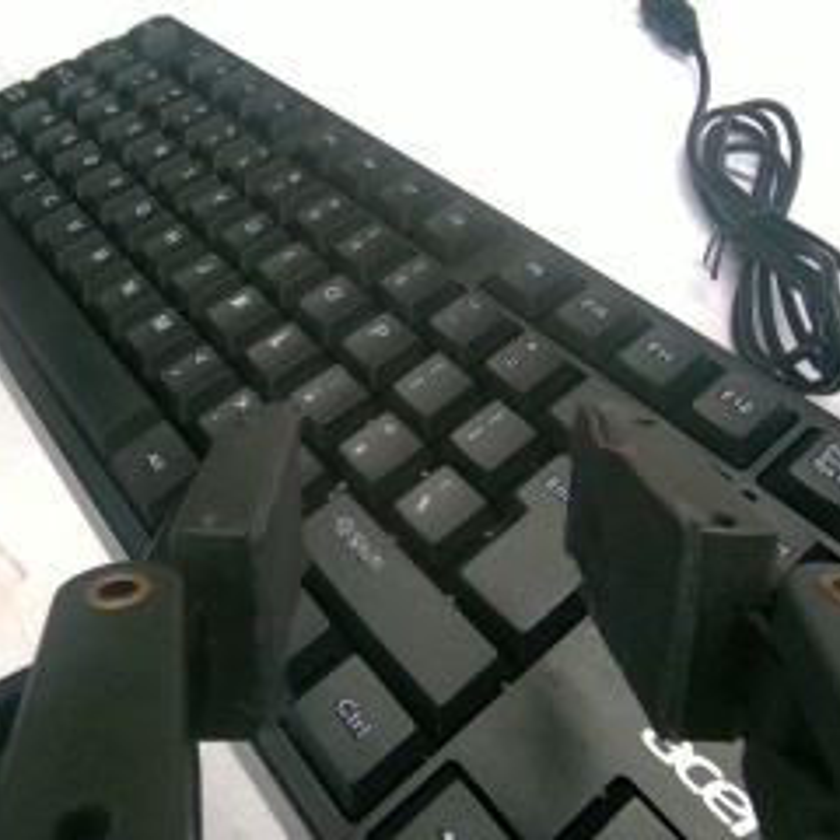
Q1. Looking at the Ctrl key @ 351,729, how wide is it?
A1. 17 millimetres

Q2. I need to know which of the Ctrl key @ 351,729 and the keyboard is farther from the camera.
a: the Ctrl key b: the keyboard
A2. b: the keyboard

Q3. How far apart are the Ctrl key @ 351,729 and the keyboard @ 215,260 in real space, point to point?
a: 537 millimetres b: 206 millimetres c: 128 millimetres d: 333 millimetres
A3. c: 128 millimetres

